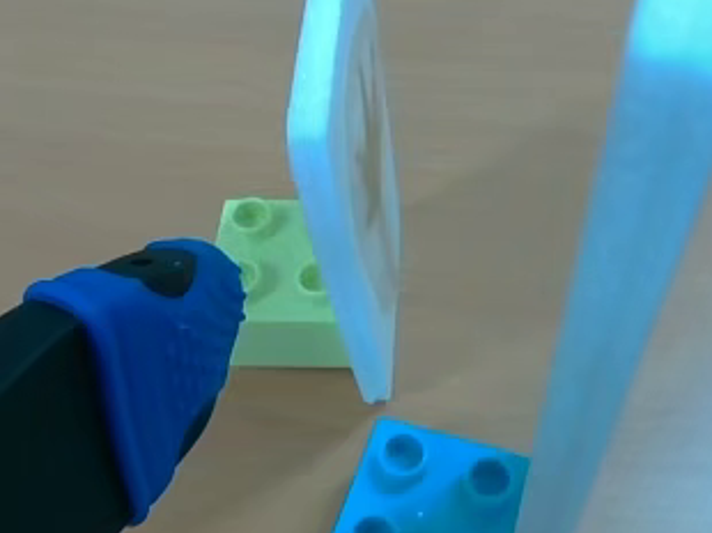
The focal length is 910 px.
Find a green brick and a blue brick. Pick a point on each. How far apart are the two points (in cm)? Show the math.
Green brick: pixel (269, 276), depth ≈ 18.4 cm
Blue brick: pixel (405, 531), depth ≈ 15.3 cm
Gap across the image ≈ 5.1 cm
Depth gap = 18.4 - 15.3 = 3.1 cm
Straight-line distance = √(gap across the image² + depth gap²) = √(5.1² + 3.1²) = 6.0 cm
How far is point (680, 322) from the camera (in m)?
0.208
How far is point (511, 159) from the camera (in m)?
0.236
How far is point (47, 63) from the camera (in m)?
0.250
